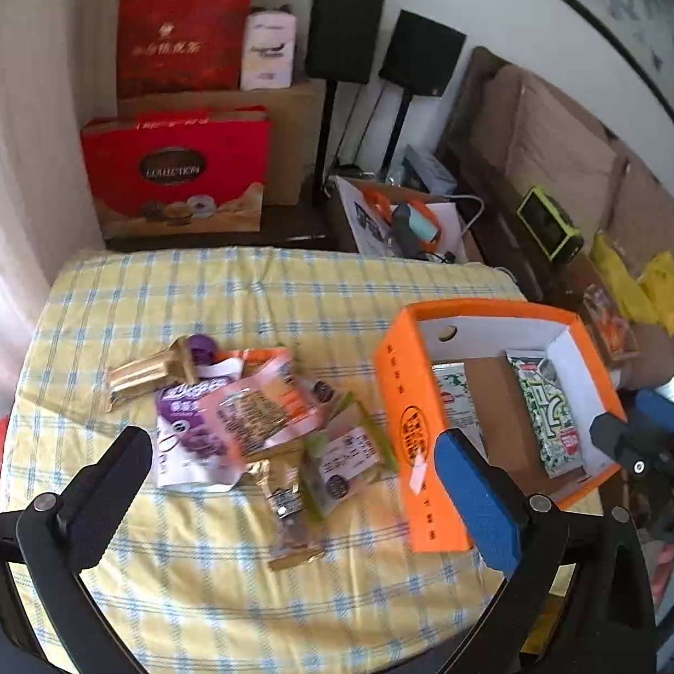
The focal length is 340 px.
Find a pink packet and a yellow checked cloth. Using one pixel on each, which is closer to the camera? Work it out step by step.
Pink packet: at (260, 411), depth ≈ 22.5 cm
Yellow checked cloth: at (183, 582), depth ≈ 17.5 cm
Compare the depths: 17.5 < 22.5
Closer: yellow checked cloth
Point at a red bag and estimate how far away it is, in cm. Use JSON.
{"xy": [199, 48], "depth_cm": 40.5}
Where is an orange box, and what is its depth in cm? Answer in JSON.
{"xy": [475, 332], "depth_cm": 28.8}
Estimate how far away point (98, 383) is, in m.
0.25
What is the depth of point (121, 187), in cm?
50.0
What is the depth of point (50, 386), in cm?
24.3
